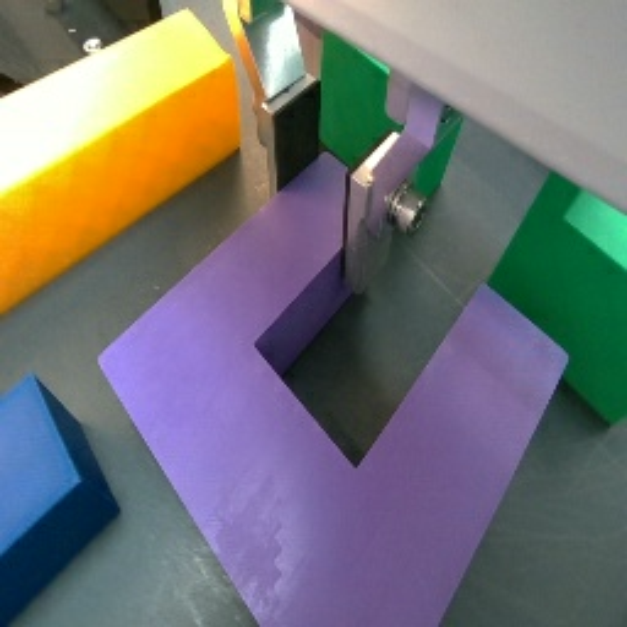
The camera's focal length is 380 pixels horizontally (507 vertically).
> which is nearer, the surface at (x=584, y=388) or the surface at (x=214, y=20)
The surface at (x=584, y=388).
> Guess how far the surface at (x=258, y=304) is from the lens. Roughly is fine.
Looks like 5 inches.
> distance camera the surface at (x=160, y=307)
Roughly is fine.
That's 5 inches.
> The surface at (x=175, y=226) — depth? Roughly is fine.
I'd say 7 inches.
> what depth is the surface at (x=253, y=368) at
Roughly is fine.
Approximately 5 inches.
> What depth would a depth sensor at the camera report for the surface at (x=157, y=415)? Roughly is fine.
4 inches.
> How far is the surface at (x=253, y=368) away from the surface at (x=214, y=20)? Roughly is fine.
That's roughly 8 inches.
